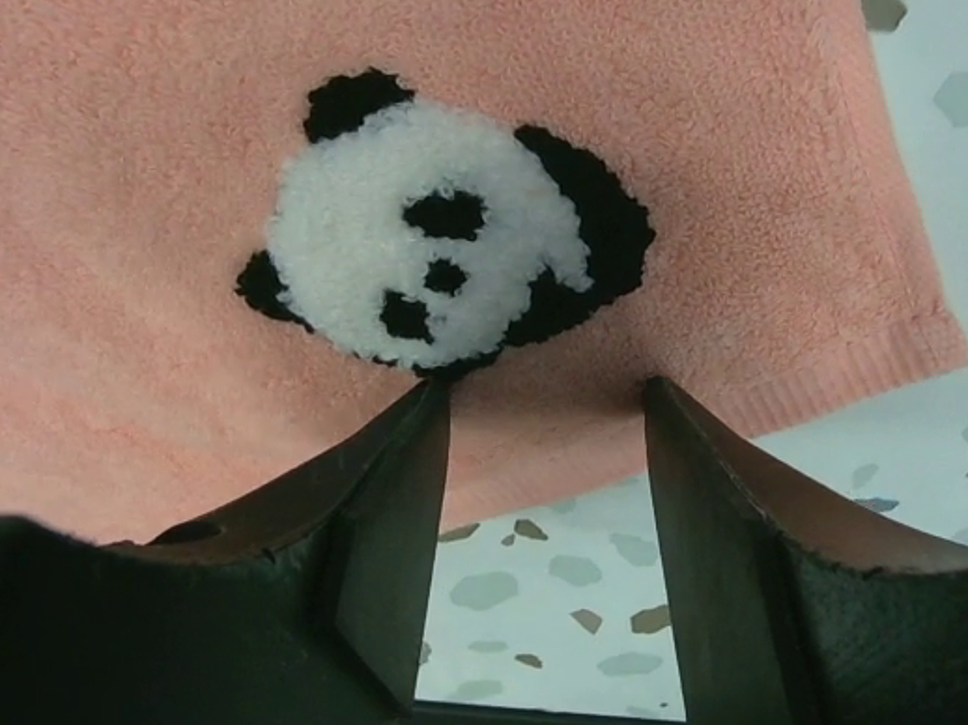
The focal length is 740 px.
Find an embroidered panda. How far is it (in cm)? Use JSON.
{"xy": [438, 236], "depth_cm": 12.7}
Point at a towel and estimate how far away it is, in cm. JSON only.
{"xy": [641, 15], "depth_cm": 10.5}
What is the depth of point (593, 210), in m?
0.124
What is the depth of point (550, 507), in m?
0.175
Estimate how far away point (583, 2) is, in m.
0.104
